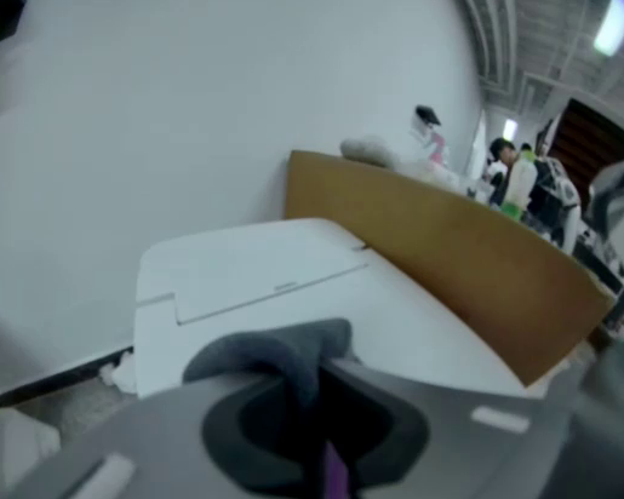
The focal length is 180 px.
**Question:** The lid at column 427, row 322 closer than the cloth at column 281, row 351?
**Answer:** no

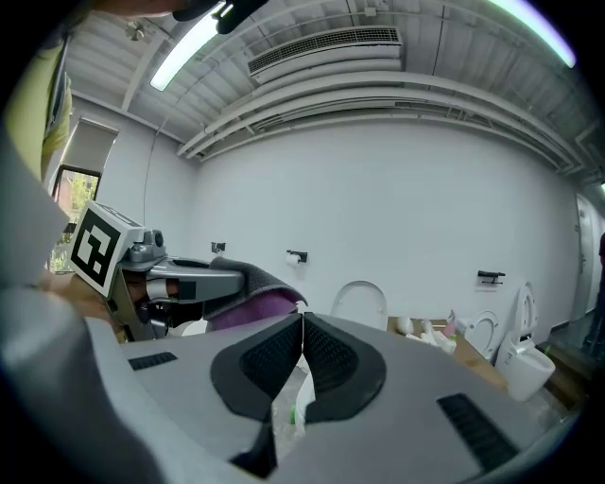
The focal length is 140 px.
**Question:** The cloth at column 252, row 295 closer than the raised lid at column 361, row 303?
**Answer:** yes

